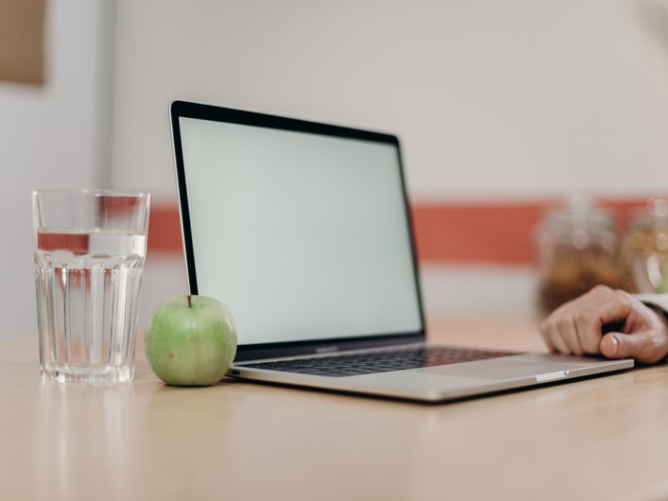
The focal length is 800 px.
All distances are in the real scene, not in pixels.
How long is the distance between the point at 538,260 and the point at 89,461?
1532mm

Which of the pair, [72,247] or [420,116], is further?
[420,116]

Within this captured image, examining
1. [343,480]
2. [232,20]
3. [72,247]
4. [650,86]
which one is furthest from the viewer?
[232,20]

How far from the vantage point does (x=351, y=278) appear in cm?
112

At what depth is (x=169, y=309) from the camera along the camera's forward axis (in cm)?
77

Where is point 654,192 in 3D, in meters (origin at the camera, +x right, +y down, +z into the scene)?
(0.74, -0.13, 1.83)

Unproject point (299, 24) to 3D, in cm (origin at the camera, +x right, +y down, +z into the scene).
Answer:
(-11, -70, 247)

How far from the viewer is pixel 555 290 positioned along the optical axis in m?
1.69

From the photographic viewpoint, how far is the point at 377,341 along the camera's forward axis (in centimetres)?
112

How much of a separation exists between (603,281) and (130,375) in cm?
120

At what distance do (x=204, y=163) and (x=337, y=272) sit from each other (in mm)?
264

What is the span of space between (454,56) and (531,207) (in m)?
0.47

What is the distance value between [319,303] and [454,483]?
0.60 m

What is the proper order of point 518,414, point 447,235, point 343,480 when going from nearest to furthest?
point 343,480 → point 518,414 → point 447,235

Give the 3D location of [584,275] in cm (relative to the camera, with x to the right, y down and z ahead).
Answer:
(54, 5, 171)

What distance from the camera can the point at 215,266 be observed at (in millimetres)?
910

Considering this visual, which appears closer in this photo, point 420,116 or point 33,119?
point 420,116

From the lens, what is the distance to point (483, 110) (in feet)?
6.85

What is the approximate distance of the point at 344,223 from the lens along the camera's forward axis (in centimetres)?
113

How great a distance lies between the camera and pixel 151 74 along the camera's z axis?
9.95 ft

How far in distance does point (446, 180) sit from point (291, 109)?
0.61 m

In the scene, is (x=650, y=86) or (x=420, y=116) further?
(x=420, y=116)

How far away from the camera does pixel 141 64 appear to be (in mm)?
3063
